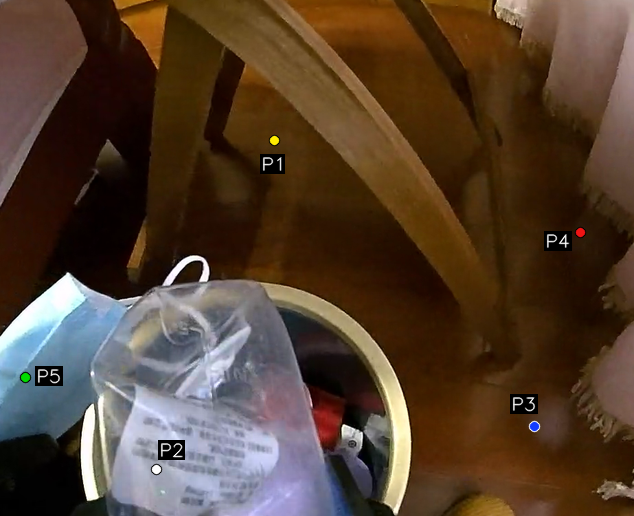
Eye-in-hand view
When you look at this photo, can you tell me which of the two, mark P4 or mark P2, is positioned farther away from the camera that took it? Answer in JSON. {"estimate": "mark P4"}
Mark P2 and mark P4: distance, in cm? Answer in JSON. {"estimate_cm": 67}
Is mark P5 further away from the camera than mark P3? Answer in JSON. {"estimate": false}
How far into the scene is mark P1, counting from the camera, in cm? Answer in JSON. {"estimate_cm": 74}
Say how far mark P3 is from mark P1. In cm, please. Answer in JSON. {"estimate_cm": 61}
